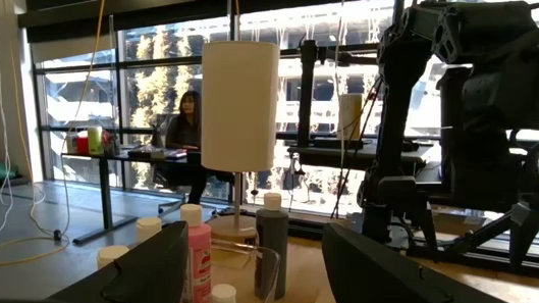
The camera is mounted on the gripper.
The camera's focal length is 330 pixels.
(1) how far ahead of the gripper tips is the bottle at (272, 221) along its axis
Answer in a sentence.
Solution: The axial distance from the jaws to the bottle at (272, 221) is 0.338 meters.
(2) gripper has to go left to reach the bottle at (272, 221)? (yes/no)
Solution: No.
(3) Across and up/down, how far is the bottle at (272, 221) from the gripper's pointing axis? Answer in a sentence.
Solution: It's 0.059 meters to the right and 0.169 meters down in the gripper's frame.
